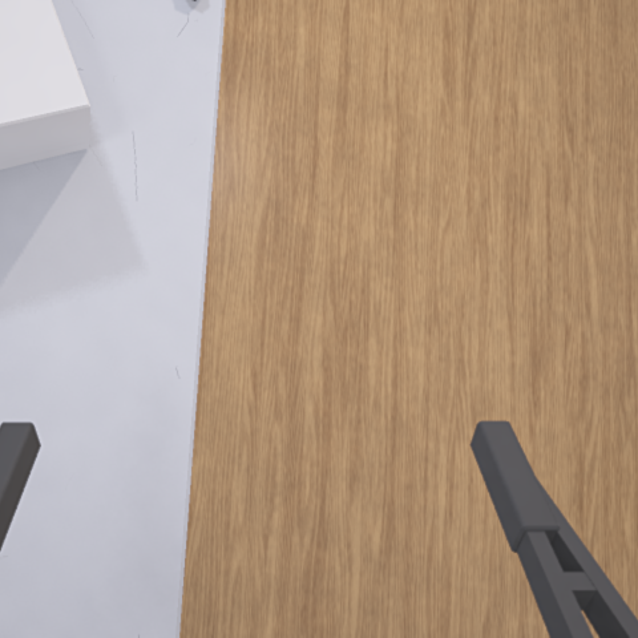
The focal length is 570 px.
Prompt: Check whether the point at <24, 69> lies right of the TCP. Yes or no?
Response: no

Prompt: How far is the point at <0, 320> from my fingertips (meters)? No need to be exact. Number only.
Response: 0.14

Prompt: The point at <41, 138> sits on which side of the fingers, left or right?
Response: left

